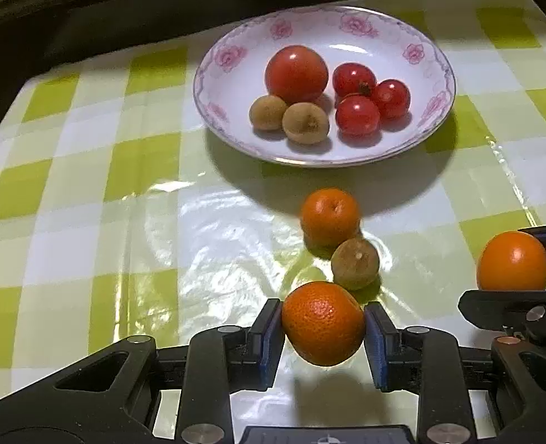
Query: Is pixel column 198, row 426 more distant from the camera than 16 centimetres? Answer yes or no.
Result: No.
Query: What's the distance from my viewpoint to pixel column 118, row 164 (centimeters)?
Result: 28.4 centimetres.
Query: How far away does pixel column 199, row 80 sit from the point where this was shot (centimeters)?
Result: 27.6 centimetres.
